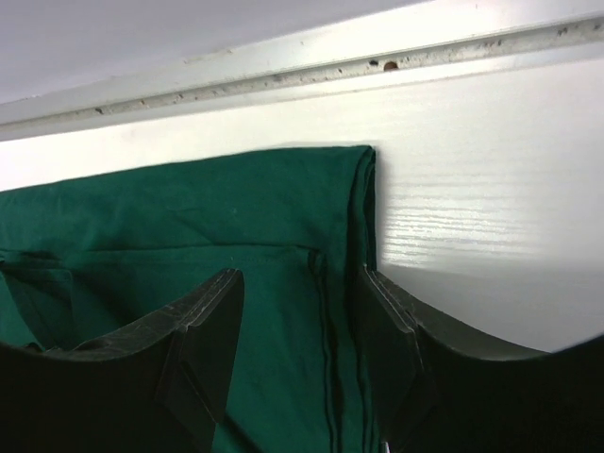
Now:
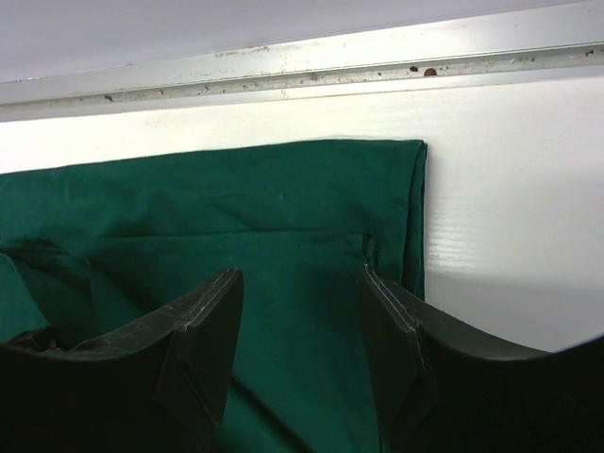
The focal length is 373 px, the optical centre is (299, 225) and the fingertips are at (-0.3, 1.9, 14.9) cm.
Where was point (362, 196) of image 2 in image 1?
[308, 209]
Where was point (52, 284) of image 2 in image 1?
[39, 300]
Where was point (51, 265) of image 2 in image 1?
[46, 278]
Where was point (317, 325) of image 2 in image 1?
[273, 341]
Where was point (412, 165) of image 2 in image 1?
[353, 176]
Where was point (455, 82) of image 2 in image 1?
[412, 77]
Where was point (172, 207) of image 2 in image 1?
[143, 221]
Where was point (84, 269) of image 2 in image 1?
[69, 283]
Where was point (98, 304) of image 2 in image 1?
[81, 317]
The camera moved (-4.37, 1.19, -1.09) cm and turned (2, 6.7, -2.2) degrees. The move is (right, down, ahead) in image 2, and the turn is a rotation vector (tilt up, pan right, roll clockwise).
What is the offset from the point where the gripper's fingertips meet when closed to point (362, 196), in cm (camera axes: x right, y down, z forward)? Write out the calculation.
Same point in image 1: (308, 209)
Lens distortion: small
Without the rotation = (308, 209) rotated by (-2, -6.7, 2.2) degrees = (265, 222)
Disparity in x = 265 - 362 = -97 px
Pixels from centre = 265 - 299 = -34 px
Depth = (focal length × move right - pixels from centre × move ahead) / disparity = (373 × (-4.37) - (-34) × (-1.09)) / (-97) = (-1630.01 - 37.06) / (-97) = -1667.07 / (-97) = 17.2 cm
Right of the camera = (x - centre x) × depth / focal length = (362 - 299) × 17.2 / 373 = 2.9 cm
Down from the camera = (y - centre y) × depth / focal length = (196 - 225) × 17.2 / 373 = -1.3 cm
Offset = (right, down, depth) - fingertips = (2.9, -1.3, 17.2) - (-0.3, 1.9, 14.9) = (3.2, -3.2, 2.3) cm
Between the fingers? no
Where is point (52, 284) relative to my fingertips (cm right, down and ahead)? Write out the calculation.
Same point in image 1: (39, 300)
Lens distortion: small
Without the rotation = (39, 300) rotated by (-2, -6.7, 2.2) degrees = (-38, 310)
Disparity in x = -38 - 52 = -90 px
Pixels from centre = -38 - 299 = -337 px
Depth = (focal length × move right - pixels from centre × move ahead) / disparity = (373 × (-4.37) - (-337) × (-1.09)) / (-90) = (-1630.01 - 367.33) / (-90) = -1997.34 / (-90) = 22.2 cm
Right of the camera ≈ -15.0 cm
Down from the camera ≈ 3.6 cm
Offset = (right, down, depth) - fingertips = (-15.0, 3.6, 22.2) - (-0.3, 1.9, 14.9) = (-14.7, 1.7, 7.3) cm
Between the fingers? no
